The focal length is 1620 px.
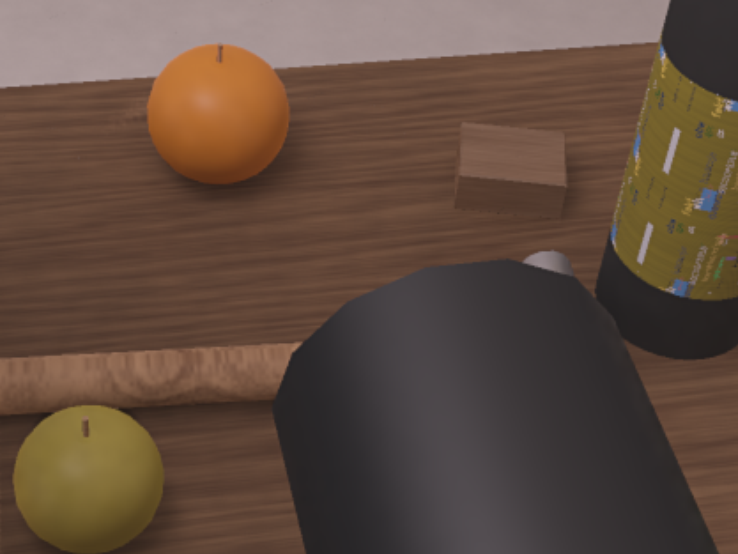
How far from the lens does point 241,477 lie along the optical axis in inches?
27.16

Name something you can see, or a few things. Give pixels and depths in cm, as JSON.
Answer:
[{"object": "block", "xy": [510, 170], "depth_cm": 81.2}]

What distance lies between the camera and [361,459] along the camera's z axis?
301mm

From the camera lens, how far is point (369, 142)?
85.7 centimetres

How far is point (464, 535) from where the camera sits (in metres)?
0.28

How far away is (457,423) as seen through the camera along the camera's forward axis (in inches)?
11.60

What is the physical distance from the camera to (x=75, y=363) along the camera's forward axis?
694mm

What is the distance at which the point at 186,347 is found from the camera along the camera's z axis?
29.17 inches
